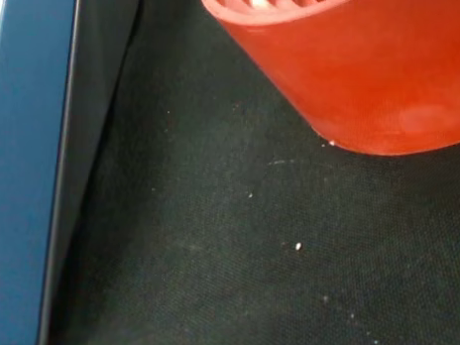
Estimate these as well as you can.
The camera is 0.110 m above the table.
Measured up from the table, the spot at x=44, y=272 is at 0.016 m.
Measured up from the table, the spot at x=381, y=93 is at 0.022 m.
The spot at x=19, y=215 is 0.029 m above the table.
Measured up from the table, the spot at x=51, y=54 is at 0.039 m.
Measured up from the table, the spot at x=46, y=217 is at 0.021 m.
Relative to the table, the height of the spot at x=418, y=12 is 0.038 m.
